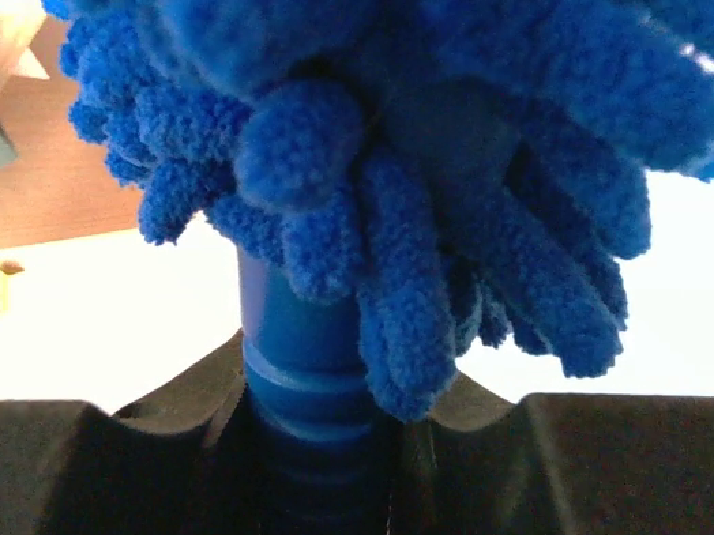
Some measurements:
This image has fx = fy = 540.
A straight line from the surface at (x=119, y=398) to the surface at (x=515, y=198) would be 60cm long.
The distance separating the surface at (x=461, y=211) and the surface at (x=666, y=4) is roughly 3cm.
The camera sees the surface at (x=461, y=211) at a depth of 6cm.
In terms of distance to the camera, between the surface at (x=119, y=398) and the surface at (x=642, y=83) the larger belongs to the surface at (x=119, y=398).
